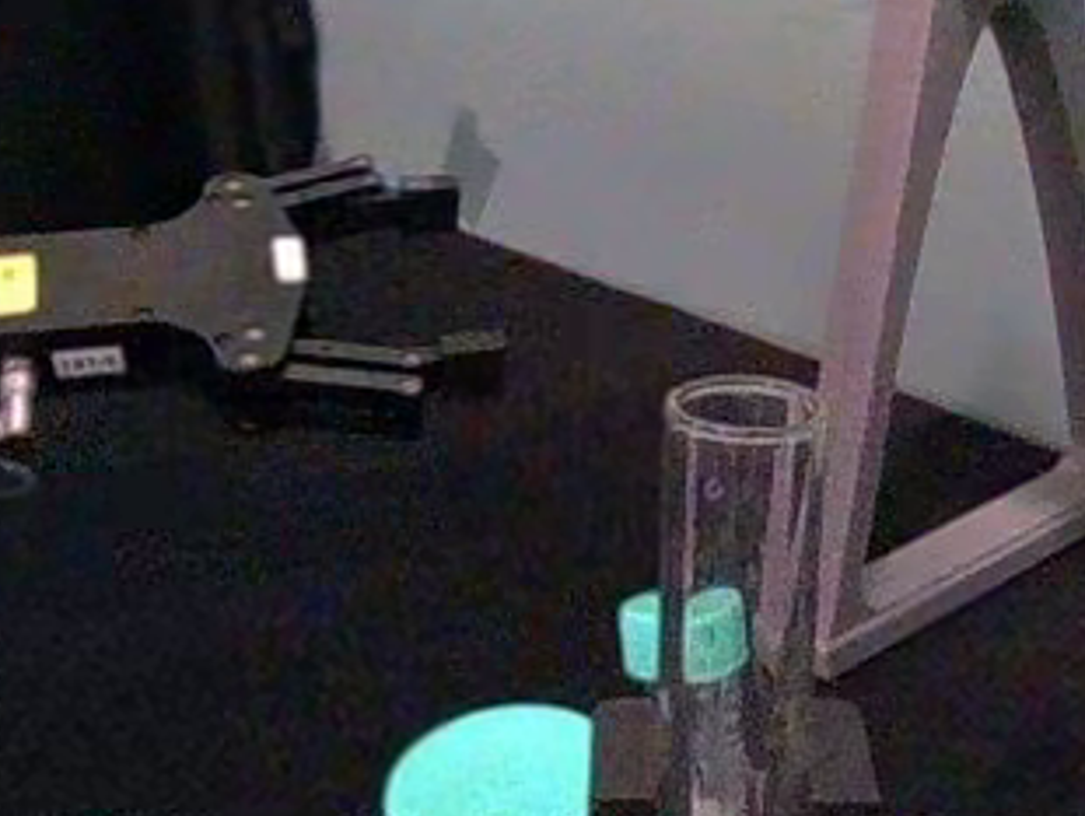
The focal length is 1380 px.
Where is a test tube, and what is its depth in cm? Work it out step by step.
Pixel: (736, 569)
Endpoints: (658, 696), (805, 701)
Apparent size = sqrt((805 - 658)^2 + (701 - 696)^2) = 147 px
True size ≈ 1.5 cm
Distance from the camera = focal length * true size / apparent size = 1380 * 1.5 / 147 = 14.1 cm
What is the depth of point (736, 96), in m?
0.662
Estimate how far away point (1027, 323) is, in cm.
55.8
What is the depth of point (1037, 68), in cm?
42.0
